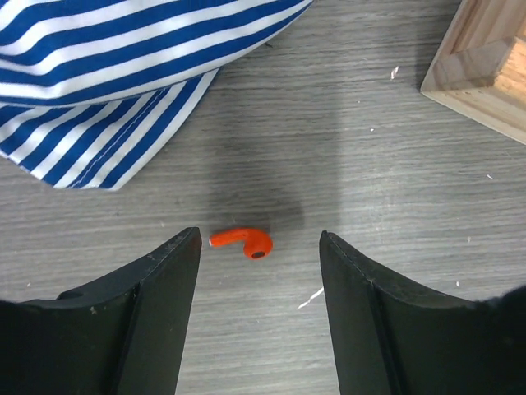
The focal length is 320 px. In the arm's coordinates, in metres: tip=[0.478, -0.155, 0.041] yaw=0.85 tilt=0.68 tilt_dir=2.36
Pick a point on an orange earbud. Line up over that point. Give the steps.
Orange earbud: at (258, 240)
Going straight down, the gripper lands at: (257, 227)
Offset right in the picture: about 0.000 m
Offset up in the picture: about -0.006 m
Picture right, in the arm's axes = (cos(yaw), sin(yaw)) = (cos(0.85), sin(0.85)) = (0.660, 0.751)
Picture up, in the arm's axes = (-sin(yaw), cos(yaw)) = (-0.751, 0.660)
Move = offset right * picture right + offset up * picture up = 0.000 * (0.660, 0.751) + (-0.006) * (-0.751, 0.660) = (0.005, -0.004) m
New position = tip + move = (0.478, -0.155) + (0.005, -0.004) = (0.483, -0.159) m
Distance to move = sqrt(0.005^2 + (-0.004)^2) = 0.006 m
Lined up before moving (within 0.02 m)? 0.006 < 0.02, so yes
